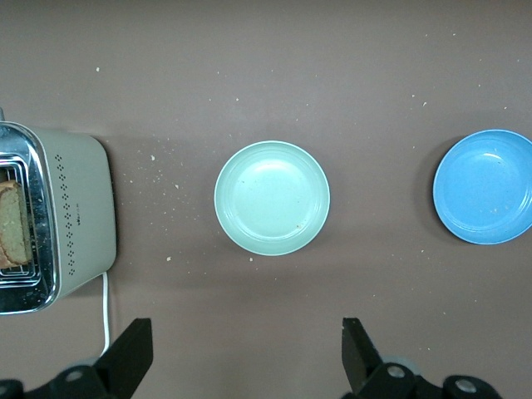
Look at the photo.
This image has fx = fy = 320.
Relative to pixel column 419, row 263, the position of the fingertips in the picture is lower.
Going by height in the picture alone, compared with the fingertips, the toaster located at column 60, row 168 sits higher.
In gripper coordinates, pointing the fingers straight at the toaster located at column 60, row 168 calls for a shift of 27 centimeters left and 9 centimeters up.
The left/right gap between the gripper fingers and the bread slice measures 30 centimeters left.
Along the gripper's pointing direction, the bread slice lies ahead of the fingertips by 23 centimeters.
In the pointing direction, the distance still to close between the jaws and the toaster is 27 centimeters.
